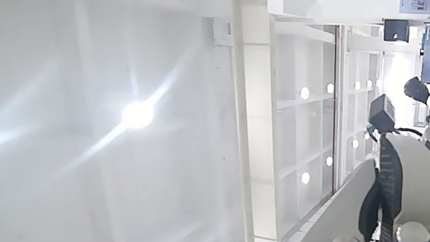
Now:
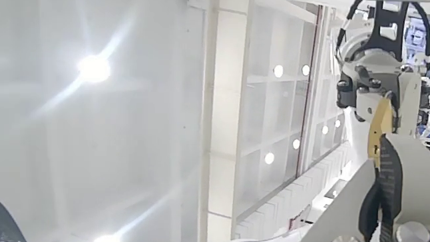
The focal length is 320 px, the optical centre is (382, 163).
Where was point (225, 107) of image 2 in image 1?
[259, 134]
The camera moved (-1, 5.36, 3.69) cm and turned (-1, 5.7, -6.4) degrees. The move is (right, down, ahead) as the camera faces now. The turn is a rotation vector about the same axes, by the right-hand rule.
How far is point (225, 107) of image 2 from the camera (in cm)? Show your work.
In image 1: (259, 134)
Lens distortion: small
With the camera's turn undone = (259, 134) rotated by (1, -5.7, 6.4) degrees = (225, 111)
Disparity in y = 111 - 107 = 4 px, too small to triangulate
Depth by eye ≈ 387.8 cm
